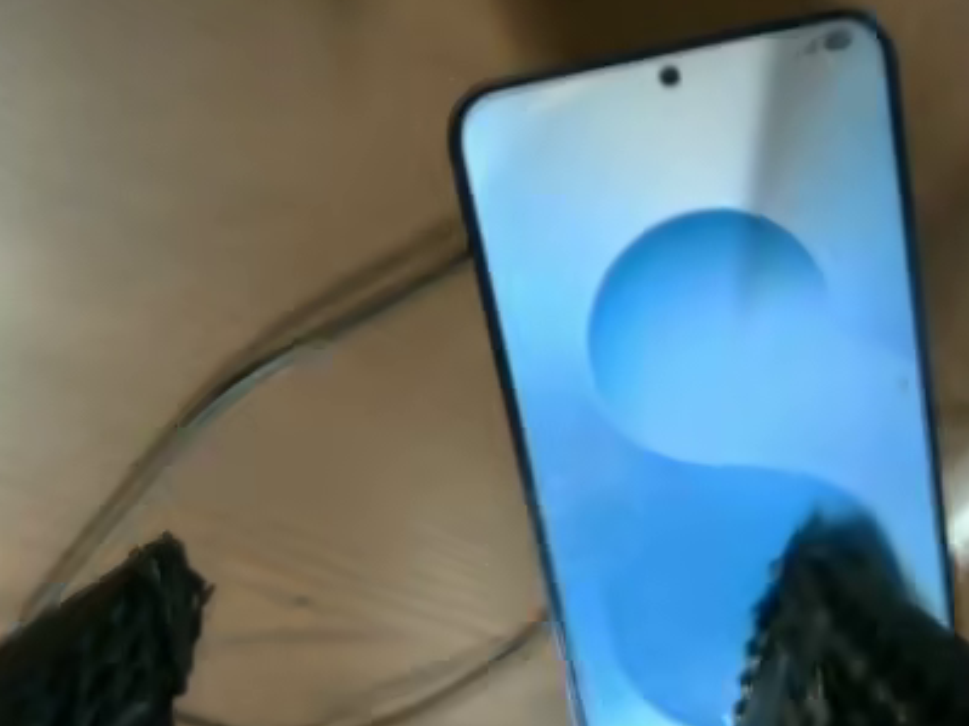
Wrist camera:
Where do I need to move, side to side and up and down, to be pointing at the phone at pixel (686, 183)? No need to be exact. 2 centimeters to the right; 5 centimeters up.
